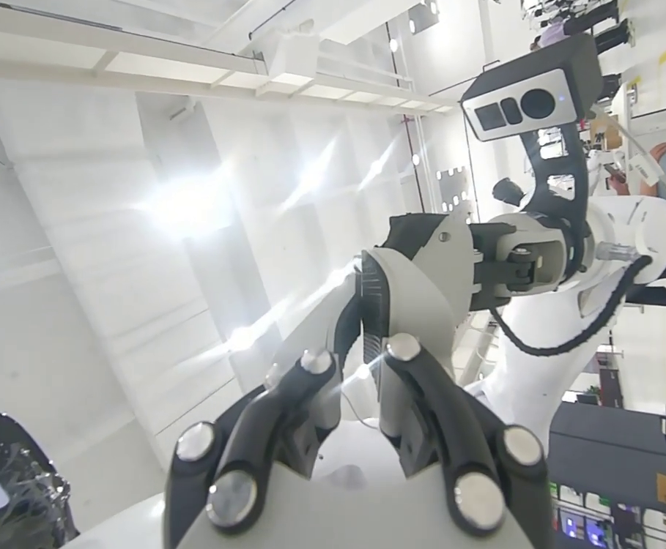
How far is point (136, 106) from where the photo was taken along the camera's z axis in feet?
14.005

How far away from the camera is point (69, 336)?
13.492 ft

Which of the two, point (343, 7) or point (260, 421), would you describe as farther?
point (343, 7)

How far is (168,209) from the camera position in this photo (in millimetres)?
4636

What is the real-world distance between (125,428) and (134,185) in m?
3.045

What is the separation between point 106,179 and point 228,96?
218.5 cm

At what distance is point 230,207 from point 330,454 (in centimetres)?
510.3

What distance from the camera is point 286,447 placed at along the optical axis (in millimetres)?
77

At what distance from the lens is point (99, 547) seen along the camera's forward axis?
0.927 ft

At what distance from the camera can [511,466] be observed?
0.064 metres

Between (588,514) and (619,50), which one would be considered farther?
(619,50)

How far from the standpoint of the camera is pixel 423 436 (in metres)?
0.076

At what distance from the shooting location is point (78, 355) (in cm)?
415.5

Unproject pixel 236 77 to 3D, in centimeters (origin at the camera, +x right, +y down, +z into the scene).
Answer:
(-140.9, -295.3, 492.9)

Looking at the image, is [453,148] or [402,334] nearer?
[402,334]

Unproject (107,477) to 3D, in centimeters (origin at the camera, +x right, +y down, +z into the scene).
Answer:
(-271.9, 247.4, 432.0)

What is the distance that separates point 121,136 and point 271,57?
8.791 feet

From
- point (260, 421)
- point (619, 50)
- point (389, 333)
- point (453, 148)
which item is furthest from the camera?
point (453, 148)

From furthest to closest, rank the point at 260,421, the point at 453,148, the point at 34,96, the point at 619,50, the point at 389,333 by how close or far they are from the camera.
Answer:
the point at 453,148 > the point at 619,50 > the point at 34,96 > the point at 389,333 > the point at 260,421

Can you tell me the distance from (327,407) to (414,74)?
850.2 centimetres

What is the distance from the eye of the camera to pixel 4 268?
3805 mm

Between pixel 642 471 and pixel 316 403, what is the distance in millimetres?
5518

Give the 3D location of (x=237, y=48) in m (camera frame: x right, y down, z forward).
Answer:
(-1.489, -3.600, 5.246)
